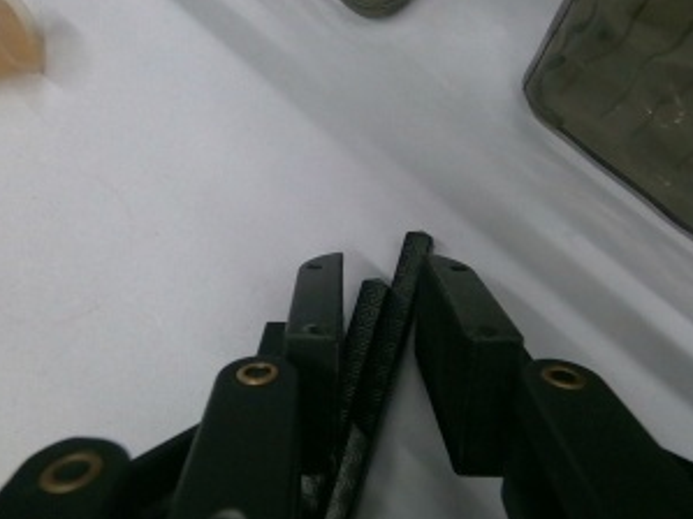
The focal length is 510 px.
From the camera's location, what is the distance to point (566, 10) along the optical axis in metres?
0.095

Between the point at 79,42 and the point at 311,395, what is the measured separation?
12.1 cm

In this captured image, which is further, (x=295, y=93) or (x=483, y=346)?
(x=295, y=93)

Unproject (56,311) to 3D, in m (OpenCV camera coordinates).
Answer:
(-0.068, 0.012, 0.115)

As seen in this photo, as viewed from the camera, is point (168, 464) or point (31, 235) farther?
point (31, 235)

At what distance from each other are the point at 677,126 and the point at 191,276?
0.338ft

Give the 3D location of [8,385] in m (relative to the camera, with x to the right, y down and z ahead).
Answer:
(-0.077, 0.029, 0.111)

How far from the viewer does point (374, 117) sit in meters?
0.124

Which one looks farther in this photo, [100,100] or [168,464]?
[100,100]

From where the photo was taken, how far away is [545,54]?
0.106 metres

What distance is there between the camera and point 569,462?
0.054 m

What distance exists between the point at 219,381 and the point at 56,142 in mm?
97

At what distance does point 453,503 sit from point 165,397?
0.064 meters

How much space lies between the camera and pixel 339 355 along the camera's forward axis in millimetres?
72

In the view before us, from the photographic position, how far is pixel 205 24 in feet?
0.438

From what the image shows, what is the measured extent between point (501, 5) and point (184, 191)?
94 millimetres

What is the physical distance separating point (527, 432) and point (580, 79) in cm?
7.3

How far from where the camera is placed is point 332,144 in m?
0.123

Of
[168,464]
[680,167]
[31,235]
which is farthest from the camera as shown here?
[31,235]

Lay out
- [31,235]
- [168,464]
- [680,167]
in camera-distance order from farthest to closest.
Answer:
1. [31,235]
2. [680,167]
3. [168,464]

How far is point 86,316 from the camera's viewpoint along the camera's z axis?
0.375 ft

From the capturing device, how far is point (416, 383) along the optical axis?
4.19 inches

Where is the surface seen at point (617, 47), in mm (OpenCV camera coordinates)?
(48, -38, 90)
